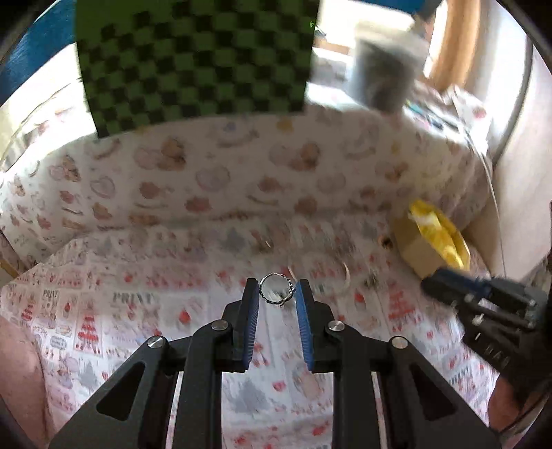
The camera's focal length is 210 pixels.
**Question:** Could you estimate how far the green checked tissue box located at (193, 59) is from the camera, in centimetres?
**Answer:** 9.4 cm

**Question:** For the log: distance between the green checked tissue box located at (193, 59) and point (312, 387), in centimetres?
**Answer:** 26.1 cm

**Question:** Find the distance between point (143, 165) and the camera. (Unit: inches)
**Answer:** 6.7 in

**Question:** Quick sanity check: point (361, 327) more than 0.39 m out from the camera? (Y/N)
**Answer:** N

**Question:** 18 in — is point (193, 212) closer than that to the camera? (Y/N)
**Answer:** Y

